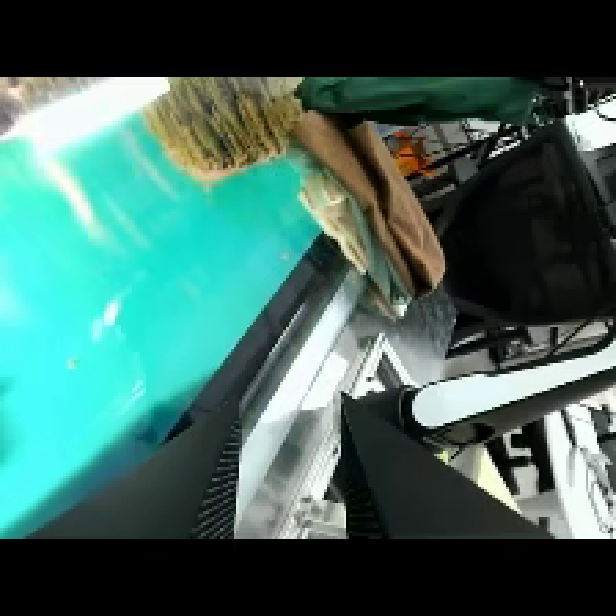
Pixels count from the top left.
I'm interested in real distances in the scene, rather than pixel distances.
How far do you reckon point x=204, y=350 is from point x=306, y=441? A rough figure will do.
175 millimetres
Tell me which of point x=306, y=441 and point x=540, y=243 sits nearer to the lens.
Point x=306, y=441
Report the depth value at point x=204, y=350. A rough figure will do.
703 millimetres
Along the viewing direction, how far away is point x=328, y=169? A rough figure will do.
906 millimetres
From where this photo was taken, how far away is point x=356, y=116? A rough figure will do.
937 millimetres
Depth reading at point x=207, y=361? A rough figure will do.
703 millimetres
what is distance of point x=83, y=163 to the camera
A rough figure will do.
638 millimetres
